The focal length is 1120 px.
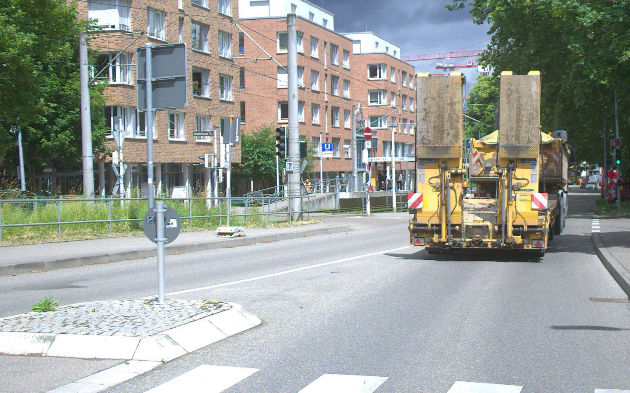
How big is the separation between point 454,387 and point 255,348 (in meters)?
2.41

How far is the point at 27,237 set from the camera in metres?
23.7

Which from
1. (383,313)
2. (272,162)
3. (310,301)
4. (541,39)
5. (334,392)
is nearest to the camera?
(334,392)

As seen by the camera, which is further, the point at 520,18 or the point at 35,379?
the point at 520,18

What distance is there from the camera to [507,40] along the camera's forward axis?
49146 mm

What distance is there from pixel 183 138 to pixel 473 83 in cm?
4506

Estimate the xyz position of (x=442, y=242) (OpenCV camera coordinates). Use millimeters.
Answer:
(2371, 920, 20640)

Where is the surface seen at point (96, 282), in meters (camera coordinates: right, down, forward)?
(-3.19, 1.32, 16.56)

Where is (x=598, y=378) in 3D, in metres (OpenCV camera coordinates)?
(2.25, 1.46, 8.87)

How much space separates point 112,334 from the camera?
9.83 metres

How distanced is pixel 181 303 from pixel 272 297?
1530 millimetres

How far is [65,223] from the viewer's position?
23836mm

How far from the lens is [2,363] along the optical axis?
30.4 feet

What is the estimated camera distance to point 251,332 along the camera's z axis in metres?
10.9

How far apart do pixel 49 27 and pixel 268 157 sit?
34902mm

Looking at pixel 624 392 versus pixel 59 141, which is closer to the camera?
pixel 624 392

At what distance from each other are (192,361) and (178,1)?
56321 millimetres

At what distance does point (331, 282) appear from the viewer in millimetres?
16985

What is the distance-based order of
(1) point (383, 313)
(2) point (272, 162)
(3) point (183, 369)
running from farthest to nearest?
(2) point (272, 162)
(1) point (383, 313)
(3) point (183, 369)

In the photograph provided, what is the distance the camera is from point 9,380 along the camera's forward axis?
843cm

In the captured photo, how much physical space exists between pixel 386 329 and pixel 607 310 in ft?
10.9

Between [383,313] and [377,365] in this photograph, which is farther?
[383,313]

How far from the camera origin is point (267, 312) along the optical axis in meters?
12.9
